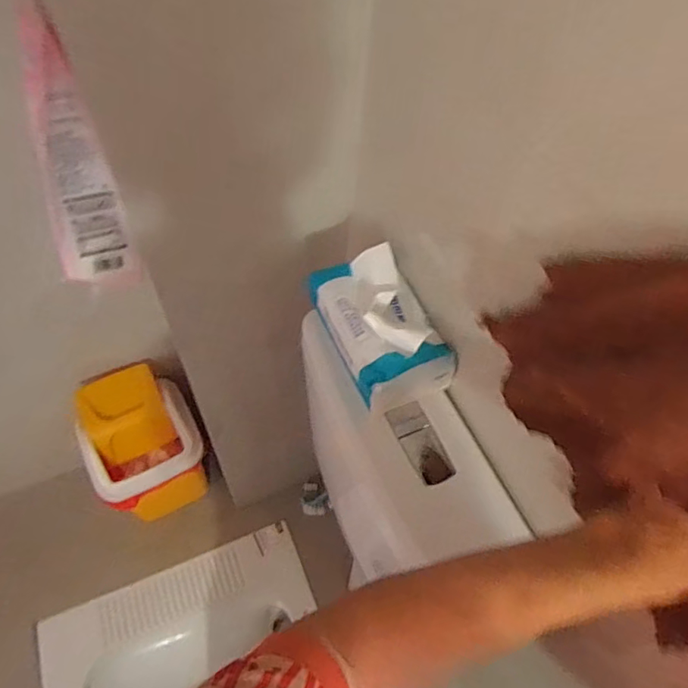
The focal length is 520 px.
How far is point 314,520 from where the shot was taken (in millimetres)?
1285

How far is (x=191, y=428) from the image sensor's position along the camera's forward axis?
1.096 m

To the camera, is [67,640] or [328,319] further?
[67,640]

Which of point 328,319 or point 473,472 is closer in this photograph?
point 473,472

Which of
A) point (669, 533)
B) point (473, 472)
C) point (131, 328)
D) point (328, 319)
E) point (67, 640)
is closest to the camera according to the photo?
point (669, 533)

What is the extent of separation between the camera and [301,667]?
0.281 m

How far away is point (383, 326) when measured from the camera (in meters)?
0.495

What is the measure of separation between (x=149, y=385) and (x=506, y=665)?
928 millimetres

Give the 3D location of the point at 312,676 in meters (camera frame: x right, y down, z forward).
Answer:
(-0.017, 0.176, 0.278)

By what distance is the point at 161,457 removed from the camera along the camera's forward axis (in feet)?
3.596

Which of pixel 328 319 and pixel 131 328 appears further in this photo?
pixel 131 328

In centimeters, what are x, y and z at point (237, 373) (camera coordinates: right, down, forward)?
(-26.8, 7.3, 131.8)

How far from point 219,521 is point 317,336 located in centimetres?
90.0

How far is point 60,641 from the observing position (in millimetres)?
1147

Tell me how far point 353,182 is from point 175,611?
110.0 cm

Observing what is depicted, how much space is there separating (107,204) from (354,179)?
0.269 metres

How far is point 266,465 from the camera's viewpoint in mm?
1312

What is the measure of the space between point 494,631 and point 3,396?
1.274 meters

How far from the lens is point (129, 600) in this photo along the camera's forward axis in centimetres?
119.8

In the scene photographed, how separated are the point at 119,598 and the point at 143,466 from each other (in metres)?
0.354

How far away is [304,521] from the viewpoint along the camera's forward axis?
4.221ft

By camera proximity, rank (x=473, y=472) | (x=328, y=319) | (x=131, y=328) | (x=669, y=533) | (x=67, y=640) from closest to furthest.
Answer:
(x=669, y=533), (x=473, y=472), (x=328, y=319), (x=67, y=640), (x=131, y=328)

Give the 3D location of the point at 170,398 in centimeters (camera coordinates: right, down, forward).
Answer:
(-36.2, 11.3, 109.6)
